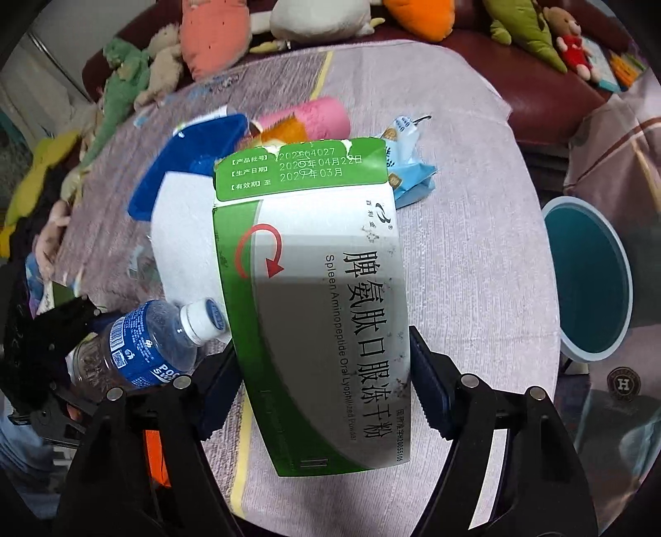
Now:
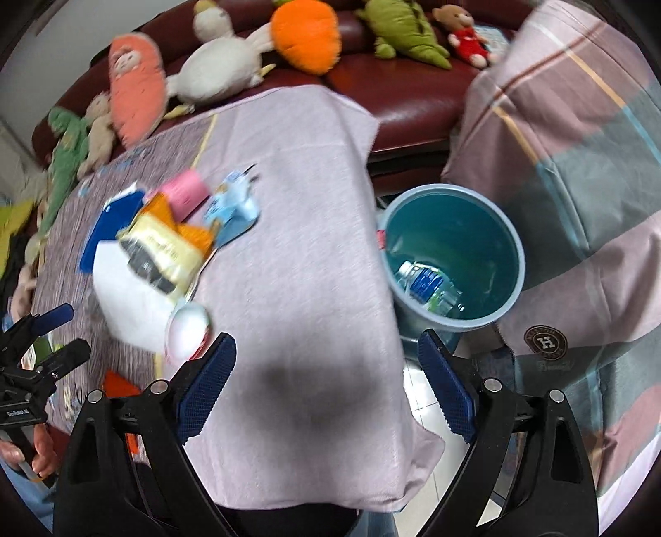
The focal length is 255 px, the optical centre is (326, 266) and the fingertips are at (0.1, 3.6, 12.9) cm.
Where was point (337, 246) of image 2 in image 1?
[527, 253]
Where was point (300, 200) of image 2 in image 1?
[481, 180]
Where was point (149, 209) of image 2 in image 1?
[276, 135]
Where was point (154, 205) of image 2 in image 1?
[285, 130]
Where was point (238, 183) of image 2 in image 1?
[407, 134]
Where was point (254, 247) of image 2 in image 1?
[427, 228]
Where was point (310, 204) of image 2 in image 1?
[495, 189]
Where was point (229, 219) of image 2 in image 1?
[419, 180]
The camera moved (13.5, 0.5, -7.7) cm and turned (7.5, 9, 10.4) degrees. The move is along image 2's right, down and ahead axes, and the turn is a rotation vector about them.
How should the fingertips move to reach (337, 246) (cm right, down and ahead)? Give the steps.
In image 1: (527, 253)
Lens distortion: too large to triangulate
Depth by eye ≈ 27.8 cm
Right of the camera = (x − centre x) × depth ÷ focal length = (337 − 326) × 27.8 ÷ 255 = 1.2 cm
Down from the camera = (y − centre y) × depth ÷ focal length = (246 − 266) × 27.8 ÷ 255 = -2.2 cm
Offset = (right, down, depth) − fingertips = (1.2, -2.2, 27.8) − (0.1, 3.6, 12.9) = (1.1, -5.8, 14.9) cm
Is that point where the fingertips would close? no
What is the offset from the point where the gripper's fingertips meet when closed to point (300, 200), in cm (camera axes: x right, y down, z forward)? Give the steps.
In image 1: (481, 180)
Lens distortion: too large to triangulate
Depth by eye ≈ 31.4 cm
Right of the camera ≈ -3.3 cm
Down from the camera ≈ -8.3 cm
Offset = (right, down, depth) − fingertips = (-3.3, -8.3, 31.4) − (0.1, 3.6, 12.9) = (-3.4, -11.9, 18.5) cm
Is that point where the fingertips would close? no
